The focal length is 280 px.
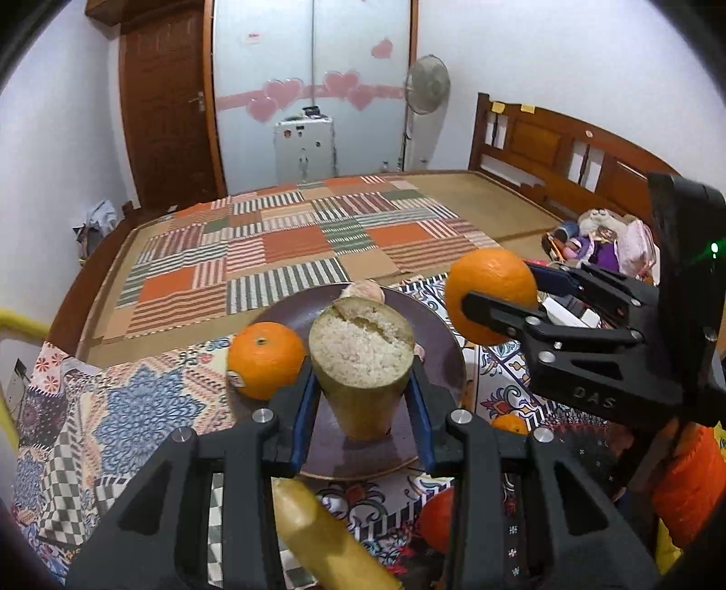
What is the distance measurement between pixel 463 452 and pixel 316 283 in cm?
58.8

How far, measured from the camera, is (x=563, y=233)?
0.81 meters

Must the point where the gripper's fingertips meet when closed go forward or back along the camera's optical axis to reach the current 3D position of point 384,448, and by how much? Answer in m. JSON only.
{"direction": "forward", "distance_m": 0.039}

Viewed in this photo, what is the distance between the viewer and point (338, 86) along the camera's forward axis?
1.60 meters

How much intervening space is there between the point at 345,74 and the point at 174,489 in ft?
7.27

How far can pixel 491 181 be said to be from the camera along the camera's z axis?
1373 mm

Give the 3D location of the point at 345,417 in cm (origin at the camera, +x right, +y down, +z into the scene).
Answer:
(-0.8, 5.5, 11.4)

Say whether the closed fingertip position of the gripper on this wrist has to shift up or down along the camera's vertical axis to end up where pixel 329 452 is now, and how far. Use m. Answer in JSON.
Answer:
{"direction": "down", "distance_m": 0.074}

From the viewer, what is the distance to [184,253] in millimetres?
738

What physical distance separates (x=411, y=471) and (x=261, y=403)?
0.12 meters

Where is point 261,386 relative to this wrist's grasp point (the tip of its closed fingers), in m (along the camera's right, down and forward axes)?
(-0.070, 0.030, 0.046)

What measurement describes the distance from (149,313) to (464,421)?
2.385 ft

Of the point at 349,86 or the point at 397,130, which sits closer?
the point at 349,86

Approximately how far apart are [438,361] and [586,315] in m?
0.49

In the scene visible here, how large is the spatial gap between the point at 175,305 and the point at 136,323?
121 millimetres

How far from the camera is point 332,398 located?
10.3 centimetres

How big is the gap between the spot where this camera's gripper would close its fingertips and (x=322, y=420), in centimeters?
9.1

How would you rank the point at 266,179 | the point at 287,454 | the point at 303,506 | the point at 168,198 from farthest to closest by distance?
the point at 168,198 > the point at 266,179 > the point at 303,506 > the point at 287,454

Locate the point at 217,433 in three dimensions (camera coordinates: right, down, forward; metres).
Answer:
(-0.043, 0.041, 0.066)

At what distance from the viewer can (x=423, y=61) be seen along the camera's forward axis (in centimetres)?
124.9

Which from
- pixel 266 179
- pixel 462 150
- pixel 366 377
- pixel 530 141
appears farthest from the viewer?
pixel 266 179

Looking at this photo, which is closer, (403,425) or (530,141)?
(403,425)

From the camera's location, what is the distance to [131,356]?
17.21 inches

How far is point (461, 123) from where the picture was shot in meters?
1.51

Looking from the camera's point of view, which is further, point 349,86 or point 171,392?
point 349,86

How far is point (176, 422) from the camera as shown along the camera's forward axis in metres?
0.18

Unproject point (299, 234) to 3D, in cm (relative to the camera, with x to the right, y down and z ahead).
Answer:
(-19.3, -17.5, 81.2)
